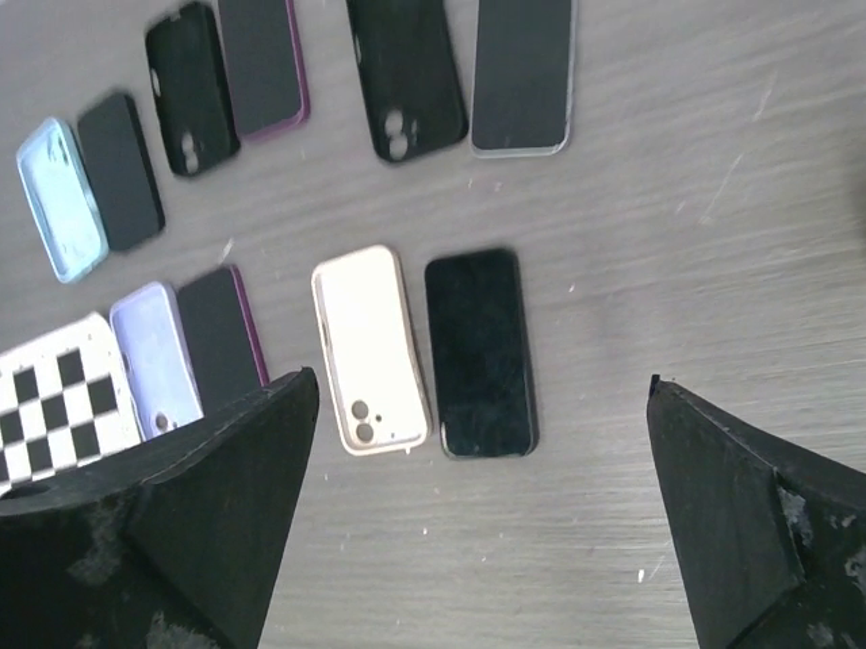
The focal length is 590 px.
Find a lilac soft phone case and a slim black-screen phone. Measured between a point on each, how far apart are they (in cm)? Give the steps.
Lilac soft phone case: pixel (142, 317), depth ≈ 54.2 cm
Slim black-screen phone: pixel (485, 381), depth ≈ 41.5 cm
Gap in the image plane ≈ 32.4 cm
Depth gap = 54.2 − 41.5 = 12.7 cm
Total distance = √(gap in the image plane² + depth gap²) = √(32.4² + 12.7²) = 34.8 cm
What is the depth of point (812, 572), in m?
0.075
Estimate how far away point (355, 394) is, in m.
0.460
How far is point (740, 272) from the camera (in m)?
0.360
